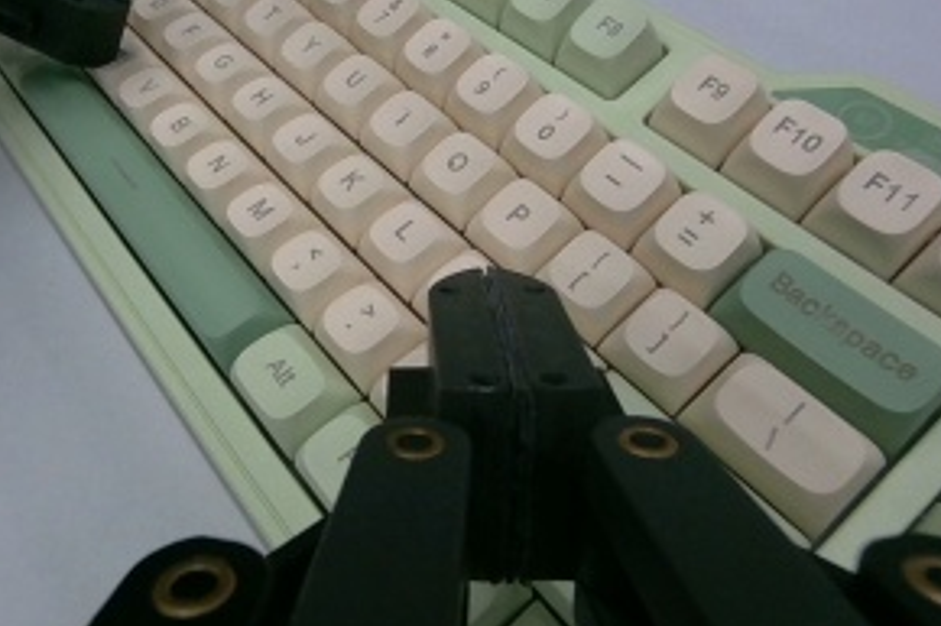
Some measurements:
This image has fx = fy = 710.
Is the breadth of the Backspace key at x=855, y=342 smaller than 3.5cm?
yes

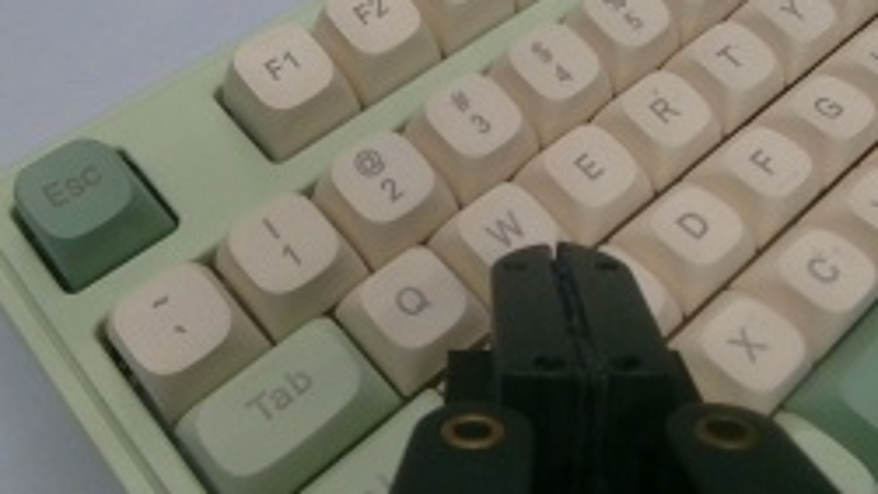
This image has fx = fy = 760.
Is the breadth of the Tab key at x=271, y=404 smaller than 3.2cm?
yes

